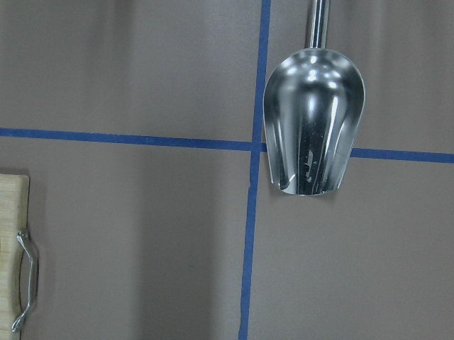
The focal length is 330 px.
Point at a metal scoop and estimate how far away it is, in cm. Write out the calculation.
Location: (313, 127)
Edge pixels: (264, 97), (364, 97)
Size in pixels = 364 - 264 = 100 px
True size: about 9.9 cm
Depth = focal length * true size / size in pixels = 330 * 9.9 / 100 = 32.7 cm
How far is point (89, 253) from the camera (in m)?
0.38
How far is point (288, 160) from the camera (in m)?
0.34
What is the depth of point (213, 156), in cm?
36.7
